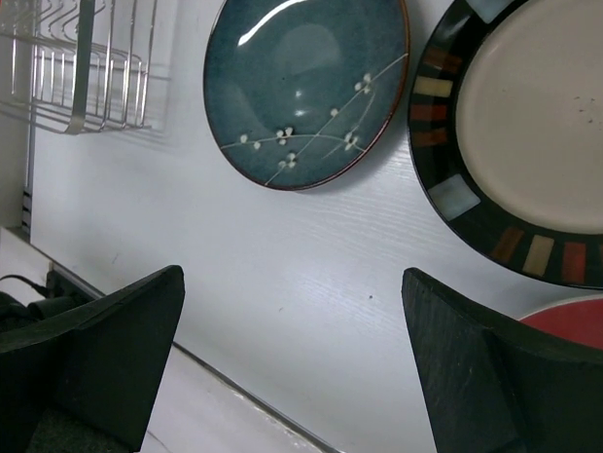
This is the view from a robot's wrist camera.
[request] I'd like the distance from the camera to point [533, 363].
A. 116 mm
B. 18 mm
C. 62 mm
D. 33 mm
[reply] C
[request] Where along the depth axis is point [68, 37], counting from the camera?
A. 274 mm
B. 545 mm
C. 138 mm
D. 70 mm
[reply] B
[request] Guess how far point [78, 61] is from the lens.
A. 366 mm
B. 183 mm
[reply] A
